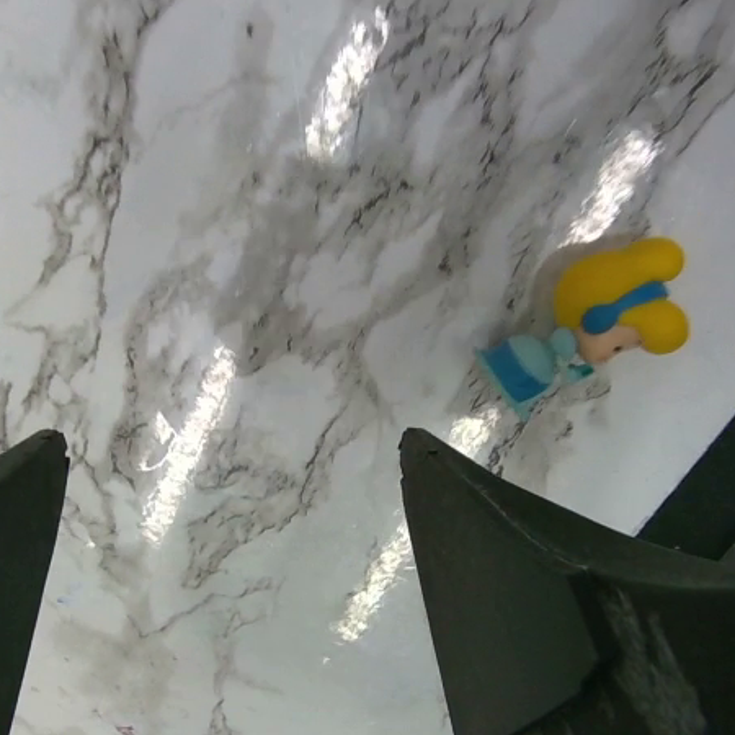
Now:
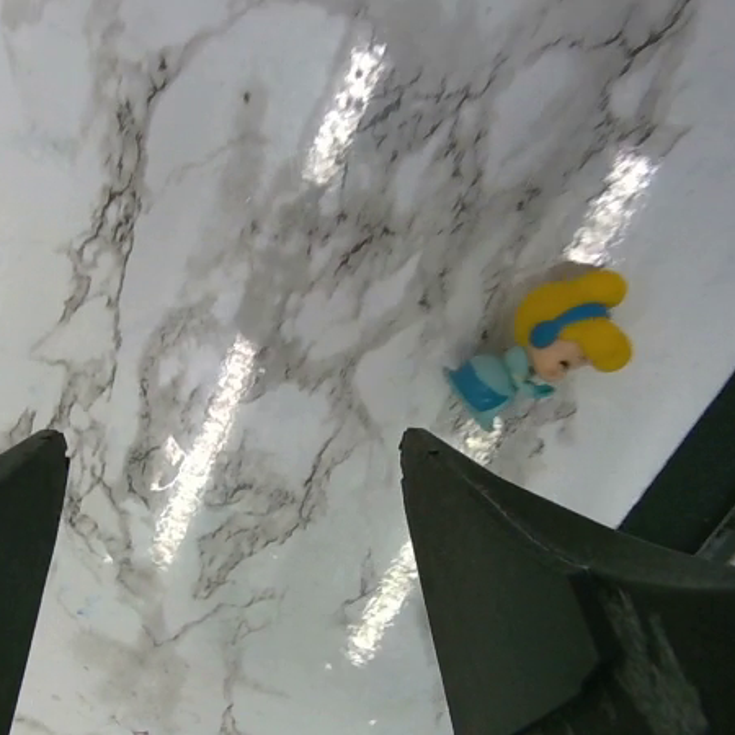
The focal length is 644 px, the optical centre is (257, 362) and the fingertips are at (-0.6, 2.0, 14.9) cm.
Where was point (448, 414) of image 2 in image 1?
[466, 392]
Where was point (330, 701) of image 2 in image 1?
[328, 698]
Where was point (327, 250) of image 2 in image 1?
[337, 206]
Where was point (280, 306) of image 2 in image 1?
[283, 268]
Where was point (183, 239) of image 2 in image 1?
[176, 192]
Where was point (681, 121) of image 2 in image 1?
out of view
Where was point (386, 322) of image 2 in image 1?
[401, 288]
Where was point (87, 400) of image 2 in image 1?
[68, 371]
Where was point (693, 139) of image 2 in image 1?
out of view
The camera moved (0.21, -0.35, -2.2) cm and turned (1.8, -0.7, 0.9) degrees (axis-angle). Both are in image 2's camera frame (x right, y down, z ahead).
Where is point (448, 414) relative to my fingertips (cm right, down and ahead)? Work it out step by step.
Match in image 1: (466, 392)
Lens distortion: small
Without the rotation = (466, 392) rotated by (-1.8, 0.7, -0.9) degrees = (476, 409)
Parallax in x = 476 − 448 = 28 px
Pixels from centre = 476 − 257 = 219 px
Depth = (focal length × move right − pixels from centre × move ahead) ÷ parallax = (644 × 0.21 − 219 × (-2.2)) ÷ 28 = (135.24 − (-481.8)) ÷ 28 = 617.04 ÷ 28 = 22.0 cm
Right of the camera = (x − centre x) × depth ÷ focal length = (448 − 257) × 22.0 ÷ 644 = 6.5 cm
Down from the camera = (y − centre y) × depth ÷ focal length = (414 − 362) × 22.0 ÷ 644 = 1.8 cm
Offset = (right, down, depth) − fingertips = (6.5, 1.8, 22.0) − (-0.6, 2.0, 14.9) = (7.1, -0.2, 7.1) cm
If I closed now, would that point be between the fingertips? no
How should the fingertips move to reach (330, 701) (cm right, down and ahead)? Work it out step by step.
Match in image 1: (328, 698)
Lens distortion: small
Without the rotation = (328, 698) rotated by (-1.8, 0.7, -0.9) degrees = (343, 723)
Parallax in y = 723 − 701 = 22 px
Pixels from centre = 723 − 362 = 361 px
Depth = (focal length × move down − pixels from centre × move ahead) ÷ parallax = (644 × (-0.35) − 361 × (-2.2)) ÷ 22 = (-225.4 − (-794.2)) ÷ 22 = 568.8 ÷ 22 = 25.9 cm
Right of the camera ≈ 3.0 cm
Down from the camera ≈ 13.8 cm
Offset = (right, down, depth) − fingertips = (3.0, 13.8, 25.9) − (-0.6, 2.0, 14.9) = (3.6, 11.8, 11.0) cm
If I closed now, would that point be between the fingertips? no
